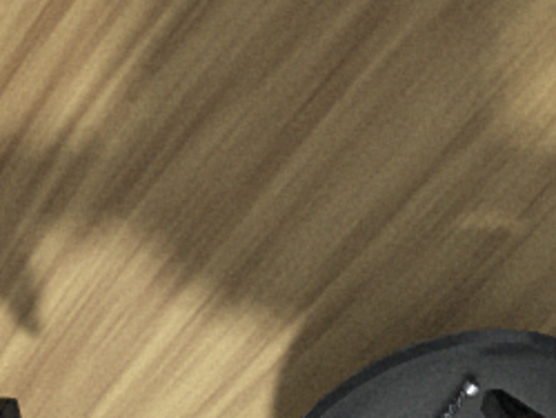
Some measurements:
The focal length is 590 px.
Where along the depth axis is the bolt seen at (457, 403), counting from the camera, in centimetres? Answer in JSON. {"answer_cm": 14.4}
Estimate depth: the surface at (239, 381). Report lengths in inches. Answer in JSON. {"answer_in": 5.8}
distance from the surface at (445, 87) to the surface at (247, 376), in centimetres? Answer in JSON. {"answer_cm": 8.6}
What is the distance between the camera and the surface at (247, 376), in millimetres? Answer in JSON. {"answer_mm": 146}
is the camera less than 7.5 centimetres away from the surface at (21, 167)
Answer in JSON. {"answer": false}
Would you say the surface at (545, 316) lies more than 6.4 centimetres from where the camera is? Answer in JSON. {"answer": true}
